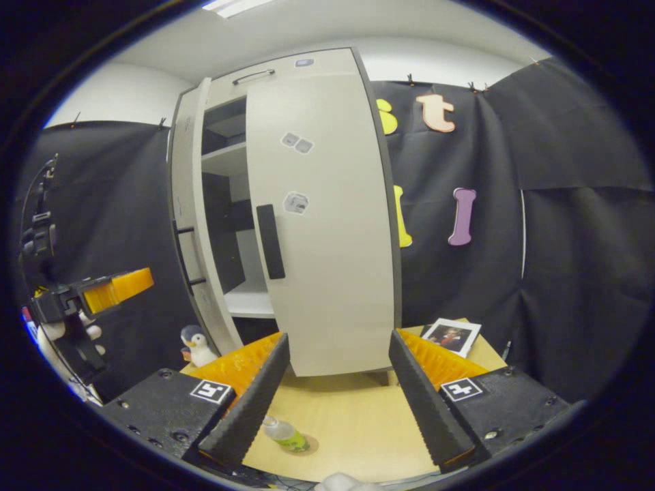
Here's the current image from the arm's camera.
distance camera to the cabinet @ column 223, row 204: 63.2cm.
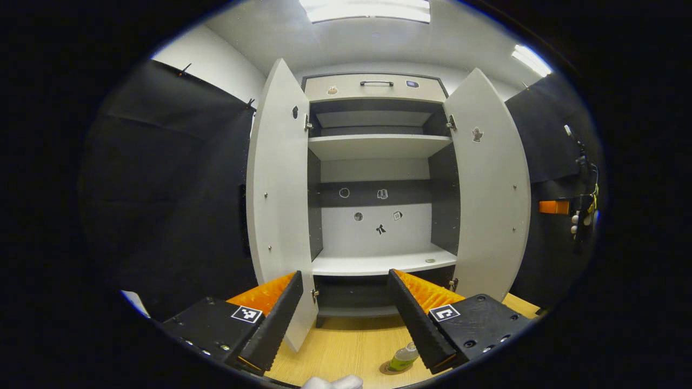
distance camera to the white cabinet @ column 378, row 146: 55.0cm.
